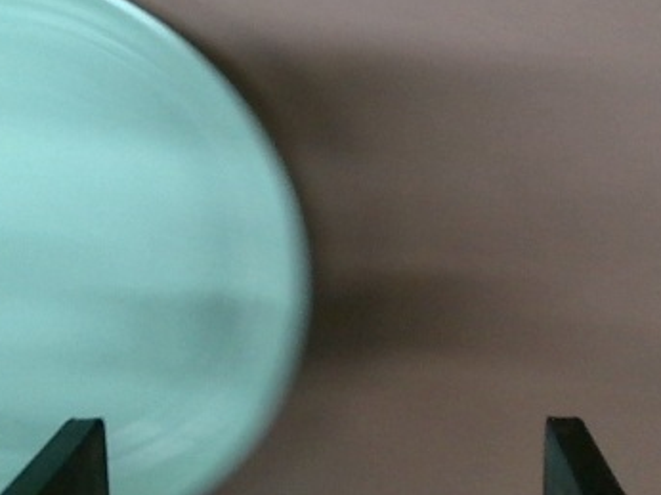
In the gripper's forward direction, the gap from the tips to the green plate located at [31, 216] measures 84mm.
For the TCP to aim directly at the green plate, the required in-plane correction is 104mm to the left and 34mm up.
